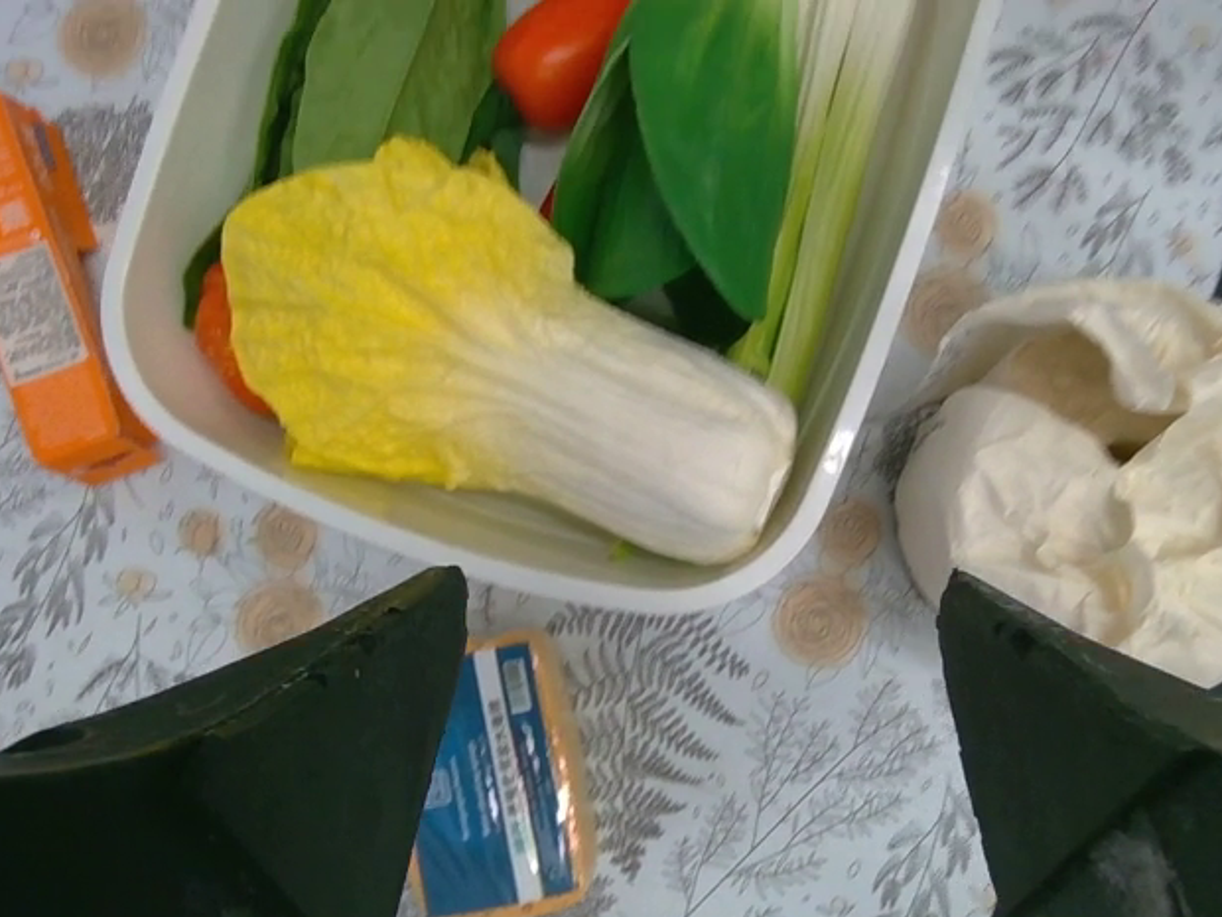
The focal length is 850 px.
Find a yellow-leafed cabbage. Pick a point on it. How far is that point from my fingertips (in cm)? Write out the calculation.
Where the fingertips would meet: pixel (695, 589), depth ≈ 14.9 cm
Yellow-leafed cabbage: pixel (462, 355), depth ≈ 28.6 cm
Forward = object depth - fingertip depth = 28.6 - 14.9 = 13.7 cm
Right of the fingertips ≈ -8.1 cm
Down from the fingertips ≈ -6.1 cm
Total distance = √(forward² + right² + down²) = √(13.7² + (-8.1)² + (-6.1)²) = 17.0 cm
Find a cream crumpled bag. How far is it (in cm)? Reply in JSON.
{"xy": [1120, 495], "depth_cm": 25.7}
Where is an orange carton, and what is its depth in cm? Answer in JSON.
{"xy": [36, 277], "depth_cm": 35.3}
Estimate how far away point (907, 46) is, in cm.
35.0
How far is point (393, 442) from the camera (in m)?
0.297
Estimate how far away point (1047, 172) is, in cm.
38.0
